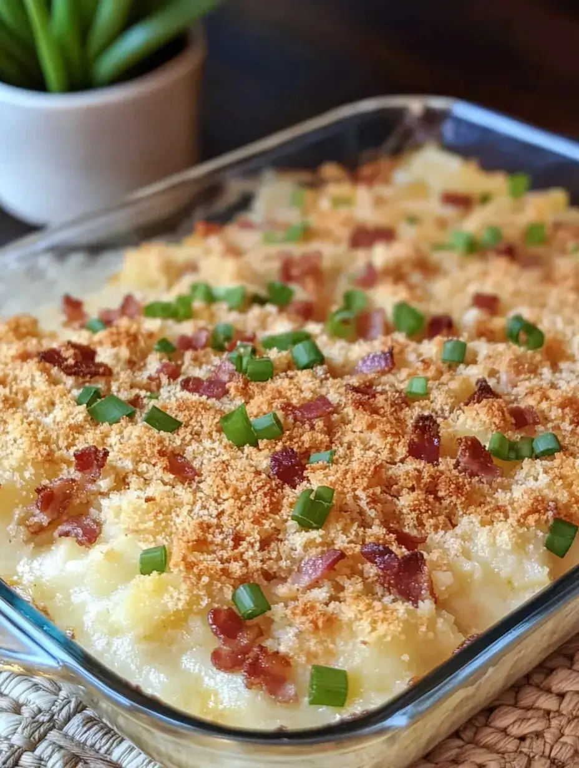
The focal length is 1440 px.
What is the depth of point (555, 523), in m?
0.431
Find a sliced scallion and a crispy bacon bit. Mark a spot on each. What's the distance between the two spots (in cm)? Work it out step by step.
Sliced scallion: pixel (111, 410), depth ≈ 46.1 cm
Crispy bacon bit: pixel (75, 360), depth ≈ 48.0 cm
Gap in the image plane ≈ 2.2 cm
Depth gap = 48.0 - 46.1 = 1.9 cm
Distance = √(gap in the image plane² + depth gap²) = √(2.2² + 1.9²) = 2.9 cm
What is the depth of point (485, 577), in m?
0.424
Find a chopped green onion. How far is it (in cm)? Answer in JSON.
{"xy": [284, 340], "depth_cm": 49.6}
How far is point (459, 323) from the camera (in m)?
0.530
